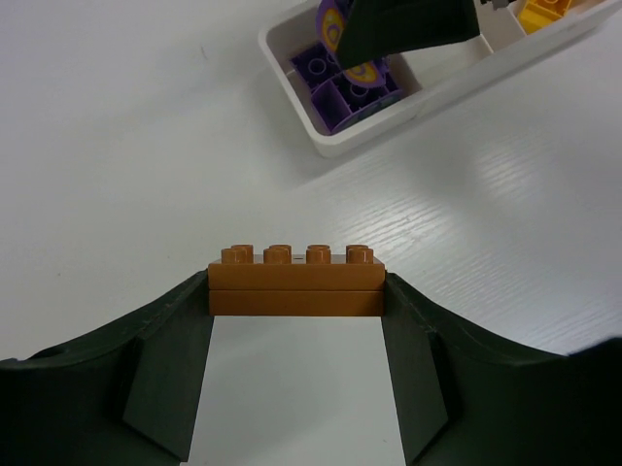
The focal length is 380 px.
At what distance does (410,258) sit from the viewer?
295 mm

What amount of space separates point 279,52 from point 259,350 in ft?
0.72

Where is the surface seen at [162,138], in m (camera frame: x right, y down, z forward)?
(-0.122, -0.077, 0.305)

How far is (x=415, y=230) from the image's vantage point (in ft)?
0.97

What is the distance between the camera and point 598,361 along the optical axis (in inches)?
1.55

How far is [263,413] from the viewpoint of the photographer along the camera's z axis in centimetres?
28.0

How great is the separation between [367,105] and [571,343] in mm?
236

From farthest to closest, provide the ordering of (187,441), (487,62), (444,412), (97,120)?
(97,120) → (487,62) → (187,441) → (444,412)

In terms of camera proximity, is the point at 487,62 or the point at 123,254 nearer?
the point at 487,62

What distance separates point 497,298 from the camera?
29.1cm

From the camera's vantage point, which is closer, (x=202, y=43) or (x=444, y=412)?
(x=444, y=412)

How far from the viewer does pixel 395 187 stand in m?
0.30

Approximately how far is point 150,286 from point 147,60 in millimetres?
186

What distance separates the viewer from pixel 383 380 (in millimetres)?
283

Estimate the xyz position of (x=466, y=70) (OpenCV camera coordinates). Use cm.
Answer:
(10.0, -10.8, 24.9)

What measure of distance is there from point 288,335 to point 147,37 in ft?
0.89

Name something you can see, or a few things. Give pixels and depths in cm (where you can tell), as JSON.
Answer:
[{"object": "tray", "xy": [342, 148]}, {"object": "brown brick", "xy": [296, 277], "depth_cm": 13.6}]

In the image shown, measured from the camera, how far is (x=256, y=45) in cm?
31.6
